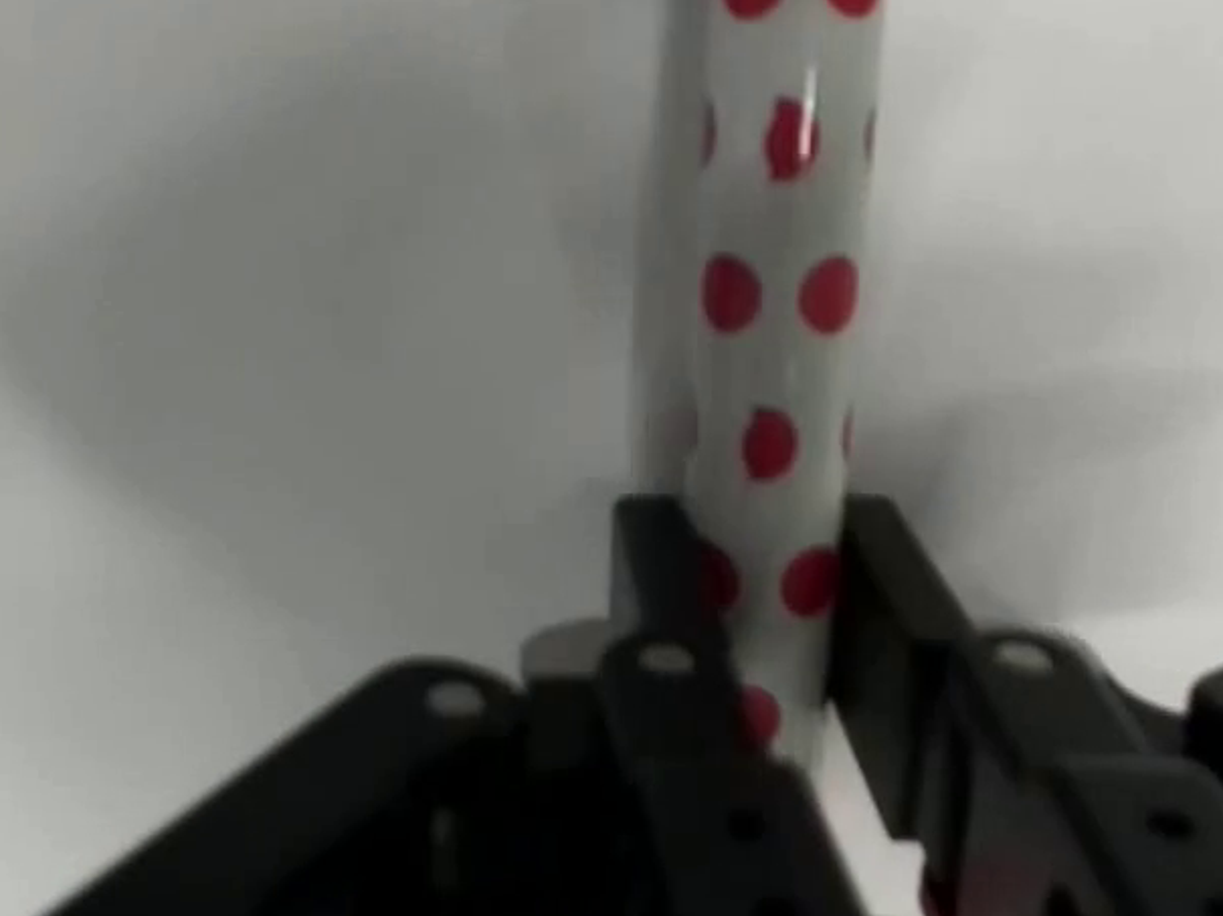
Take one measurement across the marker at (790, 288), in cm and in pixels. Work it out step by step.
Physical size ≈ 1.7 cm
Opposite edges: (694, 281), (859, 293)
Apparent size = √((859 − 694)² + (293 − 281)²) = 165 px
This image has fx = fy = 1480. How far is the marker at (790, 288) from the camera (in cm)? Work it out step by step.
Depth = focal length × physical size ÷ apparent size = 1480 × 1.7 ÷ 165 = 15.2 cm
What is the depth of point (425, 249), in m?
0.17
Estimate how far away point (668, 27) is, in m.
0.16
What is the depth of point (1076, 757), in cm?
10.7
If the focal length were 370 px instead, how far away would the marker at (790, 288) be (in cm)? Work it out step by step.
Depth = focal length × physical size ÷ apparent size = 370 × 1.7 ÷ 165 = 3.8 cm
